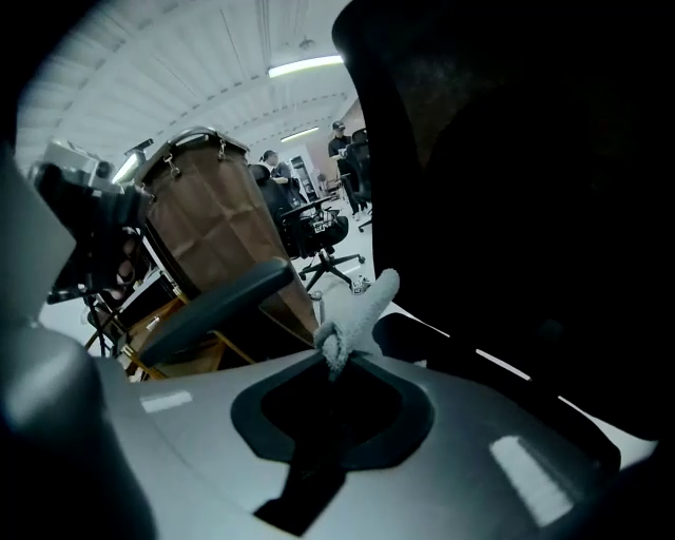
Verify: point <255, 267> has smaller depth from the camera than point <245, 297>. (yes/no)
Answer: no
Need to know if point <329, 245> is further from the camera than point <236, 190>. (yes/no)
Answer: yes
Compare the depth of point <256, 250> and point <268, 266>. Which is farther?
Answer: point <256, 250>
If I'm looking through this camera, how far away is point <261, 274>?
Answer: roughly 183 mm
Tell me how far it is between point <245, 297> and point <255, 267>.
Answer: roughly 47 mm
